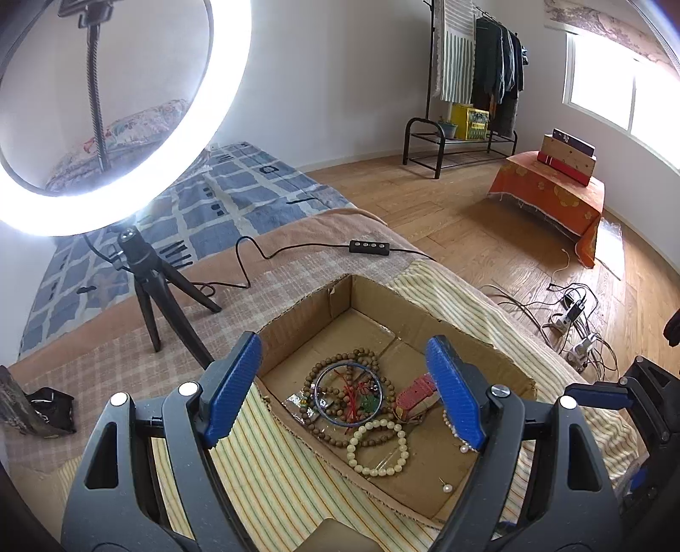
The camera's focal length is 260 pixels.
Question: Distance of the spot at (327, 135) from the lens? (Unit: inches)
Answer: 62.9 inches

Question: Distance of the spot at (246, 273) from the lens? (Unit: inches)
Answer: 16.3 inches

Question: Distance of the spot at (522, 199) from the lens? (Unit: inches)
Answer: 48.0 inches

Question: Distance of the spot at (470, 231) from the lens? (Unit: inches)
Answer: 44.0 inches

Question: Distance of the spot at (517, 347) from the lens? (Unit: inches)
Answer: 11.3 inches

